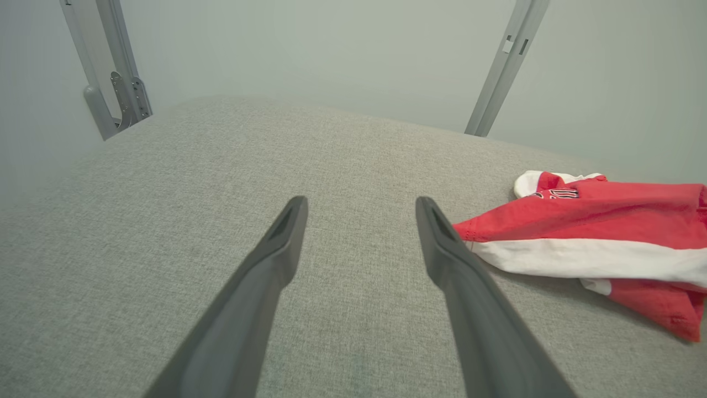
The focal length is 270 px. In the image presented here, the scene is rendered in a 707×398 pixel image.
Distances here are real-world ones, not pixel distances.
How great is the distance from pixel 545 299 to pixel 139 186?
33.7 cm

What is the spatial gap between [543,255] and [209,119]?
0.369m

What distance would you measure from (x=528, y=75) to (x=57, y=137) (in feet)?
3.386

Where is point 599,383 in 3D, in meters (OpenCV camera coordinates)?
(0.151, 0.118, 0.155)

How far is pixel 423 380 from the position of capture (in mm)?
148

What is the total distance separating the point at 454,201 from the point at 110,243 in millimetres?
283

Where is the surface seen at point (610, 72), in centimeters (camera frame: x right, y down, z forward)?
(58.0, -27.0, 57.9)

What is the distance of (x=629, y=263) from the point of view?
17.6cm

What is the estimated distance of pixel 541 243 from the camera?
19.4 centimetres

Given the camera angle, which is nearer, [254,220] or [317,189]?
[254,220]

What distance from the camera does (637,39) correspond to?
20.89 inches

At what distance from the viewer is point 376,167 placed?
11.46 inches

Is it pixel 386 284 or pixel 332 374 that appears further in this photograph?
pixel 386 284

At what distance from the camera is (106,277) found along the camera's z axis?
0.532 feet

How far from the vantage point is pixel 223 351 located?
2.21 inches

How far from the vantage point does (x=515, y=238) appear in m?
0.199

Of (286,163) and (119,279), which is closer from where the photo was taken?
(119,279)
